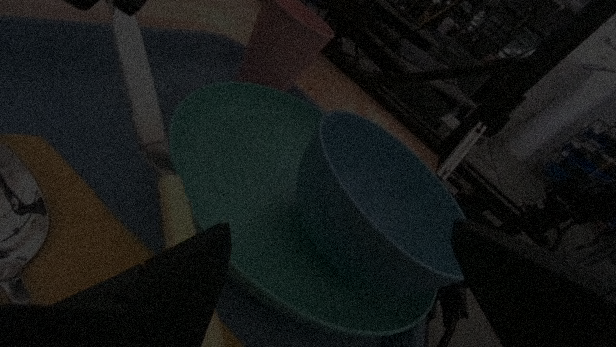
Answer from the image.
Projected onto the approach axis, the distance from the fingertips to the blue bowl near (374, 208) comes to 0.170 m.
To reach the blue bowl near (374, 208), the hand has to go right.
